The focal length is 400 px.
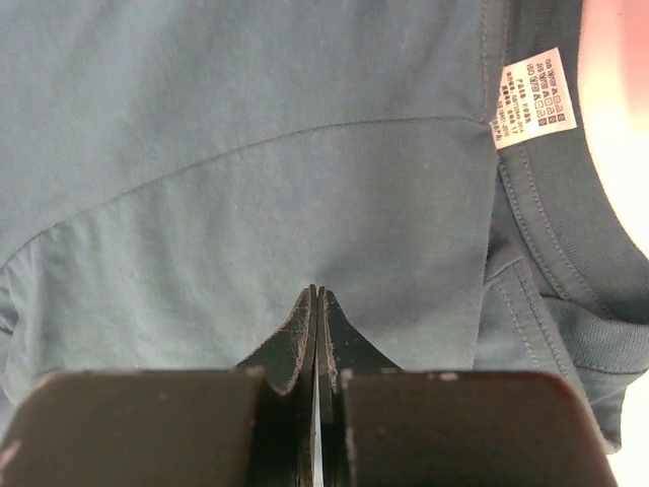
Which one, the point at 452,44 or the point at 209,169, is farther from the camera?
the point at 209,169

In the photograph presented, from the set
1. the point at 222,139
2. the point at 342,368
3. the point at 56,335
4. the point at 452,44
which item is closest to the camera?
the point at 342,368

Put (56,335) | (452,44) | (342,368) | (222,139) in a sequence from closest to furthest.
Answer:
(342,368), (452,44), (222,139), (56,335)

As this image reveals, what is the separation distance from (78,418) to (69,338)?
0.186 meters

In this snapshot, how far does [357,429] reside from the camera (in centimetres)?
3.1

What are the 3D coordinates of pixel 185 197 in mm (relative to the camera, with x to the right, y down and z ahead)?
(-57, -20, 164)

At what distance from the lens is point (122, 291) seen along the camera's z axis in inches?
7.09

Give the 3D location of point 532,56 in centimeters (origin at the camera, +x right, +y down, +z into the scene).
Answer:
(7.2, -6.4, 13.4)

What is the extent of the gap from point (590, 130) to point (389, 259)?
0.084 m

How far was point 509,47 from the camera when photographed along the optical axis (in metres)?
0.134

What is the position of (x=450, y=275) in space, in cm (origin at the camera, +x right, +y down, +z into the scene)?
(4.9, 1.2, 15.2)

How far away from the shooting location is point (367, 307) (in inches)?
6.53

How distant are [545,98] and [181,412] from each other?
150mm

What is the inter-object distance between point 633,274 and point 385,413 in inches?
6.29

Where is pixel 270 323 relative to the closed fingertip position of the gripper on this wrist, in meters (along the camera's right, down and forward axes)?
(-0.021, 0.014, 0.025)

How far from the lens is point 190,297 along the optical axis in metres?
0.175

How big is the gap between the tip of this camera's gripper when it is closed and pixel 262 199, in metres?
0.047

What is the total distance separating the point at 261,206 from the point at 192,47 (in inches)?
2.57

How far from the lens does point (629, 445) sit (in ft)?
0.545

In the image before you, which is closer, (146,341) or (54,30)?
(54,30)

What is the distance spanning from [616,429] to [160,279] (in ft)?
0.666

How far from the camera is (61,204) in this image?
0.571 feet

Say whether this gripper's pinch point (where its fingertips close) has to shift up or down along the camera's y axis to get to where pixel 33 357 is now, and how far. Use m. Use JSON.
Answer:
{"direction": "down", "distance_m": 0.031}

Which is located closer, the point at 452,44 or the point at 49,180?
the point at 452,44

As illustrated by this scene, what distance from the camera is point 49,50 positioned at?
0.157 meters

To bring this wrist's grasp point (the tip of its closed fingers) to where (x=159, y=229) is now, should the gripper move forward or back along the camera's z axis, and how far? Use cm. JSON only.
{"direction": "forward", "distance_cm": 2.0}

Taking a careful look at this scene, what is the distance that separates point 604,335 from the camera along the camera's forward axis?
14.5cm
